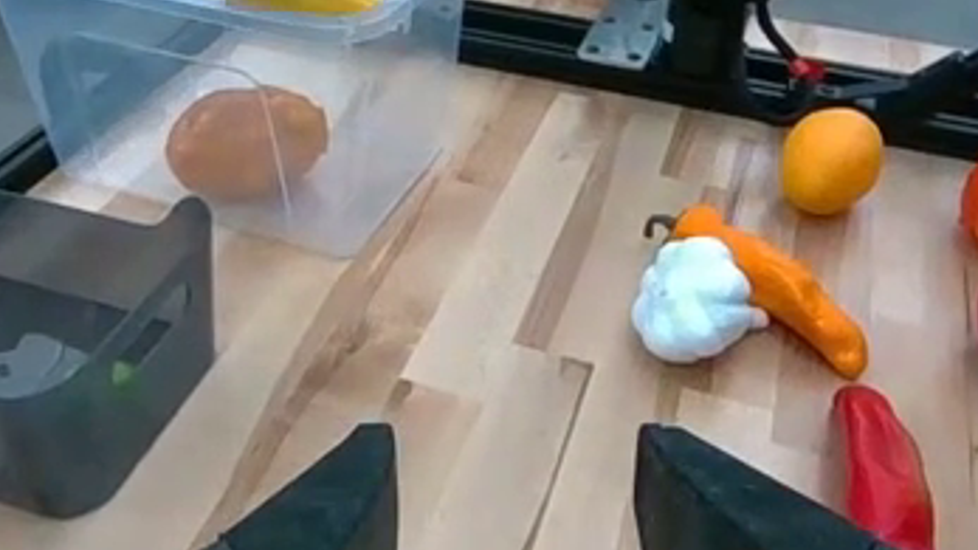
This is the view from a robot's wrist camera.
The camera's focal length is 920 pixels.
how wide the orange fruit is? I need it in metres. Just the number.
0.057
